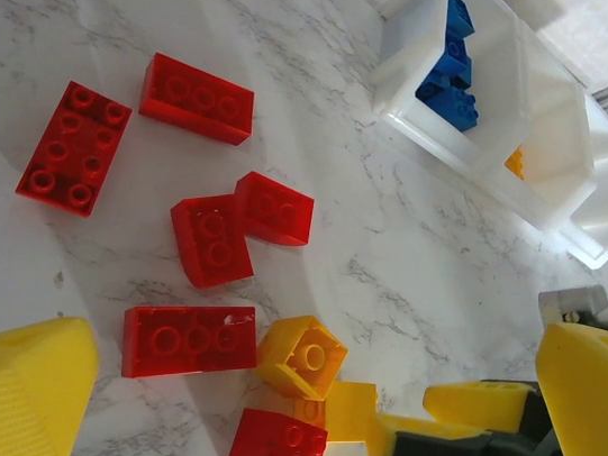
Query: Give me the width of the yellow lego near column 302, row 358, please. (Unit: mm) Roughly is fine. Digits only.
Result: 45
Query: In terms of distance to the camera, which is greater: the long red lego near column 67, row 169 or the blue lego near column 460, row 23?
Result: blue lego
